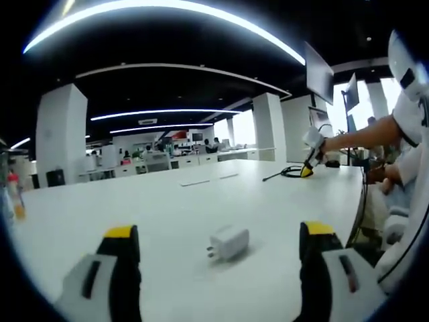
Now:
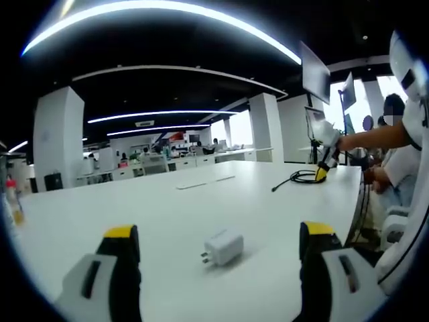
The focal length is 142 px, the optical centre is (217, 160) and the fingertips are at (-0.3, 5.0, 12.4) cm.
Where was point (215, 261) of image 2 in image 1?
[221, 255]
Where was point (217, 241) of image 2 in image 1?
[223, 235]
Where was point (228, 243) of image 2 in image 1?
[235, 236]
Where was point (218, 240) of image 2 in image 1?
[224, 234]
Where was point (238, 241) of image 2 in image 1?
[244, 234]
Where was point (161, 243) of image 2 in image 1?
[164, 238]
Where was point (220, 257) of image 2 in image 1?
[226, 251]
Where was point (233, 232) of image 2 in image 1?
[238, 227]
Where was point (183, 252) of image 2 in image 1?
[187, 247]
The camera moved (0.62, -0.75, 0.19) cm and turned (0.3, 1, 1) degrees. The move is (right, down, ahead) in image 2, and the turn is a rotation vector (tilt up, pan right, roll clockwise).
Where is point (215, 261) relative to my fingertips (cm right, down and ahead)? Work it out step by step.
Match in image 1: (221, 255)
Lens distortion: too large to triangulate
Depth ~ 15.2 cm
Right of the camera ~ -0.2 cm
Down from the camera ~ 13.4 cm
Offset = (right, down, depth) - fingertips = (-0.2, 13.4, 15.2) - (-0.3, 5.0, 12.4) = (0.1, 8.4, 2.8) cm
Between the fingers? no
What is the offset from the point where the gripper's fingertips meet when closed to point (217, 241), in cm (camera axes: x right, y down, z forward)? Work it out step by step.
Match in image 1: (223, 235)
Lens distortion: too large to triangulate
Depth ~ 16.3 cm
Right of the camera ~ 0.0 cm
Down from the camera ~ 10.7 cm
Offset = (right, down, depth) - fingertips = (0.0, 10.7, 16.3) - (-0.3, 5.0, 12.4) = (0.3, 5.7, 3.9) cm
Between the fingers? no
